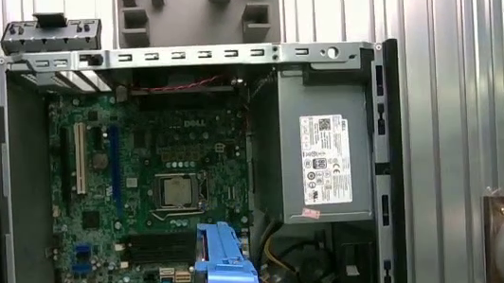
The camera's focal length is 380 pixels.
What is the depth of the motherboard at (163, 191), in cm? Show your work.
Actual span ~ 24.4 cm
Edge pixels: (52, 193), (248, 190)
Apparent span = sqrt((248 - 52)**2 + (193 - 190)**2) = 196 px
Distance from the camera = focal length * actual span / apparent span = 380 * 24.4 / 196 = 47.3 cm
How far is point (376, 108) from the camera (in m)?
0.320
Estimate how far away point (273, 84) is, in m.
0.344
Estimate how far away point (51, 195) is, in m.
0.464
